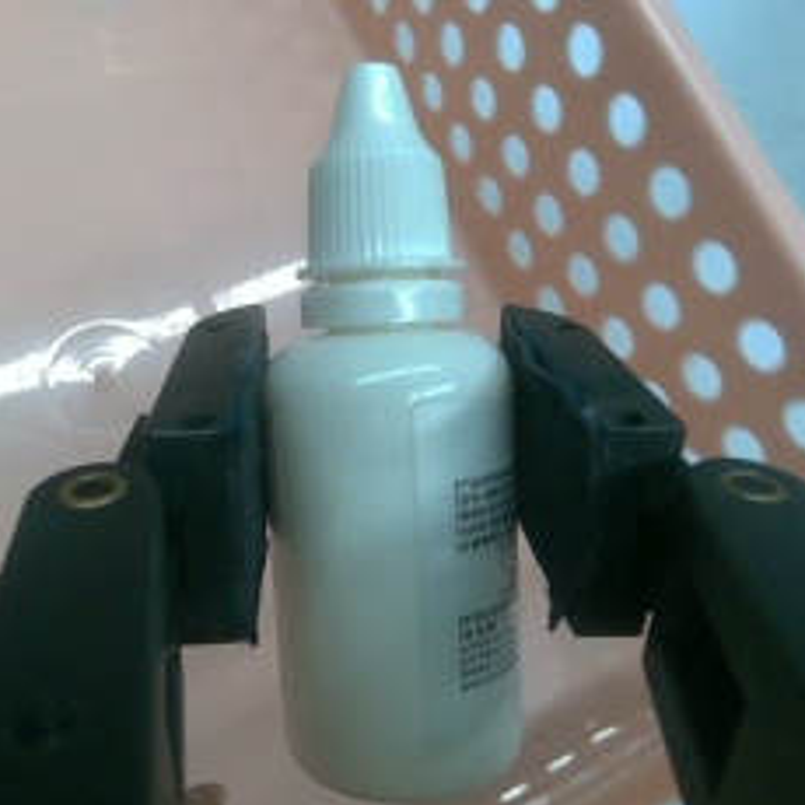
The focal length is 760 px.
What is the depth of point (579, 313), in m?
0.164
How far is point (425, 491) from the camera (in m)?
0.077
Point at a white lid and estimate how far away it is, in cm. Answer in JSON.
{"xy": [376, 180], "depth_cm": 7.9}
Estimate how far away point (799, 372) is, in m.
0.119
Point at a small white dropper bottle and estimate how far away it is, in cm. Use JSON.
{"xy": [390, 390], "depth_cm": 7.6}
